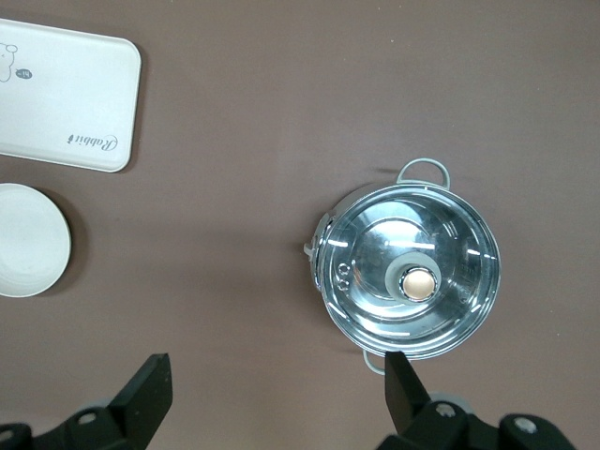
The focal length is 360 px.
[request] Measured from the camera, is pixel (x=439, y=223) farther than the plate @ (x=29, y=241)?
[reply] No.
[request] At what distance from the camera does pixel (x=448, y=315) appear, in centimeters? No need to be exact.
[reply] Roughly 53 centimeters.
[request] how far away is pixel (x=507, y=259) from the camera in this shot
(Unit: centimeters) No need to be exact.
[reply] I'd say 60 centimeters.
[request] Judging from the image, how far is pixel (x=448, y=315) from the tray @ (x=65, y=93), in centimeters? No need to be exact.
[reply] Around 72 centimeters, point to point.
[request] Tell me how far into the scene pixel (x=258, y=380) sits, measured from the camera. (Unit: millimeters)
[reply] That's 647 millimeters.
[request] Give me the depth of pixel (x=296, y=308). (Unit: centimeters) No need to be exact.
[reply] It's 63 centimeters away.
